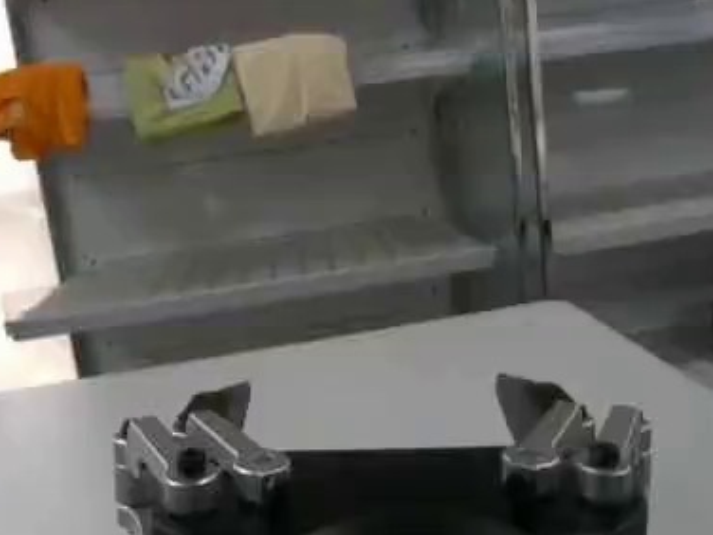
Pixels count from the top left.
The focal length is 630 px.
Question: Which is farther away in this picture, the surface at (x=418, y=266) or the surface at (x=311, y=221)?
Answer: the surface at (x=311, y=221)

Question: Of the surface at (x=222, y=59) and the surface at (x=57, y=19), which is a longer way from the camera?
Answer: the surface at (x=57, y=19)

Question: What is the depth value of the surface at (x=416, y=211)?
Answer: 151.2cm

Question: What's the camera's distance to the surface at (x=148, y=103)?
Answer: 105.4cm

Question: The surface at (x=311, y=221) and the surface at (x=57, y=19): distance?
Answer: 71.6cm

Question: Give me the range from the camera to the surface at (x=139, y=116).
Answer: 105.2cm

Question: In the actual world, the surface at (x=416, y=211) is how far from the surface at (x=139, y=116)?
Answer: 69.5cm

